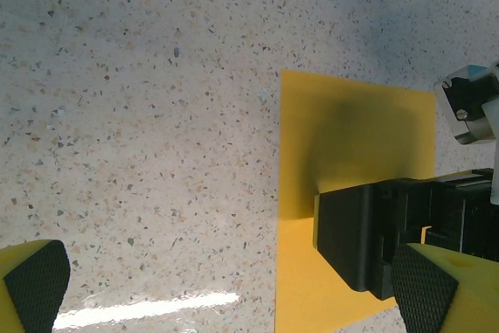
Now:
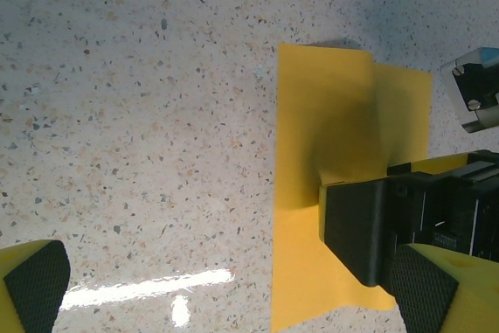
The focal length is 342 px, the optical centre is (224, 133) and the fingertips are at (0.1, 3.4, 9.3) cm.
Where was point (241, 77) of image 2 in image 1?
[247, 100]
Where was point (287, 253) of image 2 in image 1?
[292, 268]
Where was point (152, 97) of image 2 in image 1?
[165, 118]
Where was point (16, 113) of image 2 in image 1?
[43, 132]
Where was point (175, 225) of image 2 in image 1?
[184, 238]
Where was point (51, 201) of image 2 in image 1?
[72, 213]
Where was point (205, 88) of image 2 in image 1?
[214, 110]
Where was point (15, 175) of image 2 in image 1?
[40, 189]
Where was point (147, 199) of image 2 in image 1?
[159, 213]
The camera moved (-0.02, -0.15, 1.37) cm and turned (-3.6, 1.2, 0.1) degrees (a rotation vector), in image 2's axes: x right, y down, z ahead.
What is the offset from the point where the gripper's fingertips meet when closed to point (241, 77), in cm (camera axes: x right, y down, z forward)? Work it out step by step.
Match in image 1: (247, 100)
Lens distortion: small
With the camera's turn undone = (247, 100) rotated by (3.6, -1.2, -0.1) degrees = (240, 78)
Disparity in x = 240 - 241 = -1 px, too small to triangulate
Depth: about 20.0 cm
Right of the camera = (x - centre x) * depth / focal length = (241 - 224) * 20.0 / 342 = 1.0 cm
Down from the camera = (y - centre y) * depth / focal length = (77 - 133) * 20.0 / 342 = -3.3 cm
From the fingertips = (right, down, depth) - fingertips = (1.0, -3.3, 20.0) - (0.1, 3.4, 9.3) = (0.9, -6.7, 10.7) cm
If I closed now, would that point be between the fingertips? no
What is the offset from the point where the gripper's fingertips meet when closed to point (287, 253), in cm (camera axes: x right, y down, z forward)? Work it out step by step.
Match in image 1: (292, 268)
Lens distortion: small, but the parallax is too slight for a reliable depth
Depth: about 22.7 cm
Right of the camera = (x - centre x) * depth / focal length = (287 - 224) * 22.7 / 342 = 4.2 cm
Down from the camera = (y - centre y) * depth / focal length = (253 - 133) * 22.7 / 342 = 8.0 cm
From the fingertips = (right, down, depth) - fingertips = (4.2, 8.0, 22.7) - (0.1, 3.4, 9.3) = (4.1, 4.6, 13.4) cm
If I closed now, would that point be between the fingertips? no
